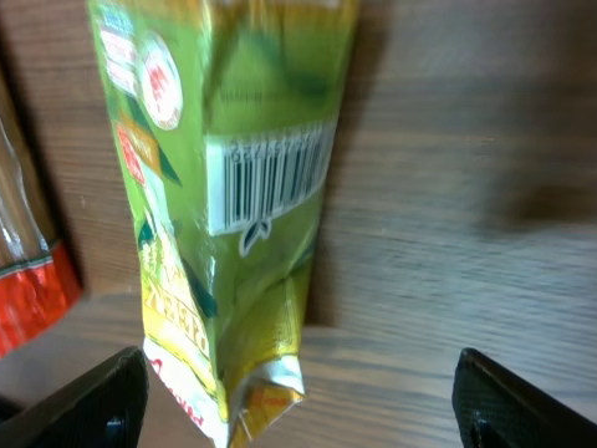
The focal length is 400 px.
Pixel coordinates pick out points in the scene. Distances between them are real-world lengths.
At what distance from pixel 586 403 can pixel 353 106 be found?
0.116m

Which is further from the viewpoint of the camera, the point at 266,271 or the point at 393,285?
the point at 393,285

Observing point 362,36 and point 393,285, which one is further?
point 393,285

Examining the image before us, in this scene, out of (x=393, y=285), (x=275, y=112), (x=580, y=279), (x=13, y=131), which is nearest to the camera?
(x=275, y=112)

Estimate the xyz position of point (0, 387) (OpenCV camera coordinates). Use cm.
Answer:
(-29.2, 16.0, 39.1)

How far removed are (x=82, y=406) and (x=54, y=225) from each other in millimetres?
159

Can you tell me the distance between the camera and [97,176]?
0.579 feet

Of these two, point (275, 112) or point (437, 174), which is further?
point (437, 174)

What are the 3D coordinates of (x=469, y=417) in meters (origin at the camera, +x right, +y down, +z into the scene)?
(0.037, 0.042, 0.087)

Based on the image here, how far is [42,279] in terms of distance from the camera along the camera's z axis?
0.644 feet

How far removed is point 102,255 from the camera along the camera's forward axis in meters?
0.205

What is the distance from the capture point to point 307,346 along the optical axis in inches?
6.61

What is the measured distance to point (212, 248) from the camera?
93mm

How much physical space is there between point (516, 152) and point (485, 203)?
0.052ft

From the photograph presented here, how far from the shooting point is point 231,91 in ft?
0.255

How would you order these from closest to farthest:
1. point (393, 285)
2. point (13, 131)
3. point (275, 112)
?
point (275, 112) → point (393, 285) → point (13, 131)

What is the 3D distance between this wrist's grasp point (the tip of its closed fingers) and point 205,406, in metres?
0.048

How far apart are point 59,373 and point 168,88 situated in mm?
308

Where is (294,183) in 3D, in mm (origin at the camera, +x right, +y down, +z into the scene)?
(-1, -10, 101)

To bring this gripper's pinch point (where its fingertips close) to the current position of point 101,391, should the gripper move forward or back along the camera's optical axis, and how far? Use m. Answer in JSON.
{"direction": "back", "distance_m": 0.021}

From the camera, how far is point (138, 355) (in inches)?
3.57

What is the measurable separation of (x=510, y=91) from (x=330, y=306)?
9.3 centimetres

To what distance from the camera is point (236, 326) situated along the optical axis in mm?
113

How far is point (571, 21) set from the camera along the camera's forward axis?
8.5 centimetres

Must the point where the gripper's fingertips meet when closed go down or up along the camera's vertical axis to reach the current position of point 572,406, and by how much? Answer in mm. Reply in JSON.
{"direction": "down", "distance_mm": 23}

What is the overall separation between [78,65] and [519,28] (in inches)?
5.81

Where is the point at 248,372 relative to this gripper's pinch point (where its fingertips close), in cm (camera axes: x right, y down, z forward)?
(-1.6, 1.3, 3.3)
